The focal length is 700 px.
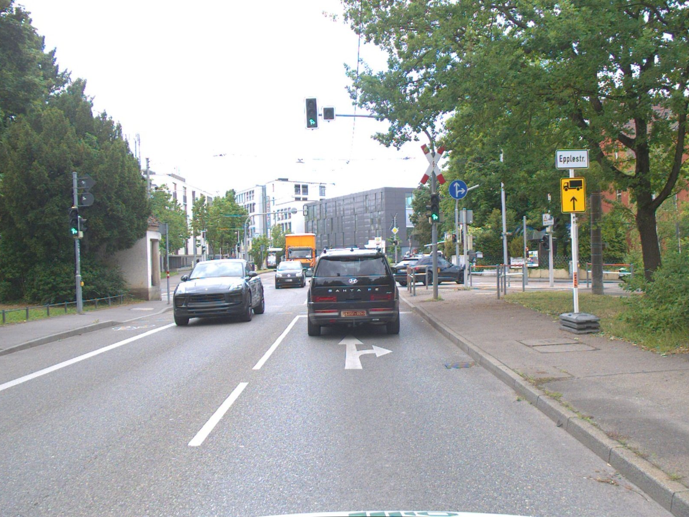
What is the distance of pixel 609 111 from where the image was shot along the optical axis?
1520cm

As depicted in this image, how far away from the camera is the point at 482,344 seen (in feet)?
36.5

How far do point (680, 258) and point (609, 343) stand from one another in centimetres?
157

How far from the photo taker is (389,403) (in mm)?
7496

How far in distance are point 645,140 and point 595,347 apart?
8483mm

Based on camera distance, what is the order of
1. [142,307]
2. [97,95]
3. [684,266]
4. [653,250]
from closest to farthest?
1. [684,266]
2. [653,250]
3. [142,307]
4. [97,95]

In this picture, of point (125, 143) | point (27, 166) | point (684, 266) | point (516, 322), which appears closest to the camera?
point (684, 266)

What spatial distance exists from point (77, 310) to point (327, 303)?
13.9m

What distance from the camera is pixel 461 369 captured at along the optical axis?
977 cm

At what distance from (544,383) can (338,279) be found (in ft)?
19.3

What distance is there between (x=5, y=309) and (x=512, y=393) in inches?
870

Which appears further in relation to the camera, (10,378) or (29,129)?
(29,129)

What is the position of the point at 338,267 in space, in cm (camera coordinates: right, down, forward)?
(-13, 19, 1513)

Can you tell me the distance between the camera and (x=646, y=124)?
16.9 metres

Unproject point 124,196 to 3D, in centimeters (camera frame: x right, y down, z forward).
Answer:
(-836, -225, 2670)

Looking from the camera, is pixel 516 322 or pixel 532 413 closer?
pixel 532 413

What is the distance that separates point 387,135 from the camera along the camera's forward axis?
20044 millimetres

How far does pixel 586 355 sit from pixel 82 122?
2288 centimetres

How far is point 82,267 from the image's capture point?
26421 mm

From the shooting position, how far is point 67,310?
74.1ft

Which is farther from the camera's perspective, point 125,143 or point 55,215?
point 125,143

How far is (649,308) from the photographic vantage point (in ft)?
35.6

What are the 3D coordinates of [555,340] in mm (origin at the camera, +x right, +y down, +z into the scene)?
(3419, 1259, 11144)
